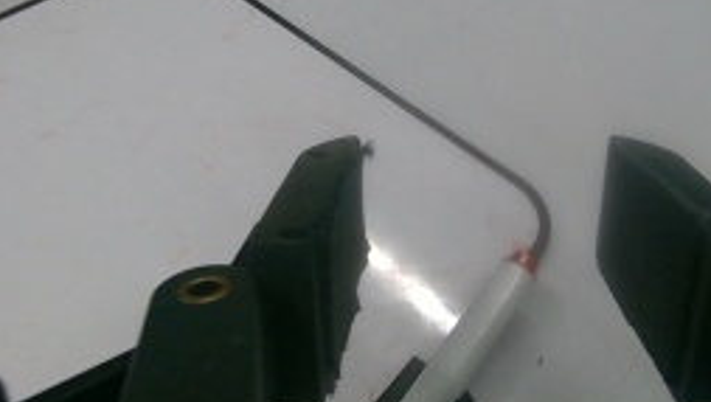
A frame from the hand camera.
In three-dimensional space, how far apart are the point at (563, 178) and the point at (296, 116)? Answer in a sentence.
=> The 3D distance between the point at (563, 178) and the point at (296, 116) comes to 9.0 cm.
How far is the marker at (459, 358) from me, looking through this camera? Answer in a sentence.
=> From the lens, the marker at (459, 358) is about 15.3 cm away.
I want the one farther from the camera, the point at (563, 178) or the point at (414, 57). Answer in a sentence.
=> Checking the point at (563, 178) against the point at (414, 57), the farther from the camera turns out to be the point at (414, 57).
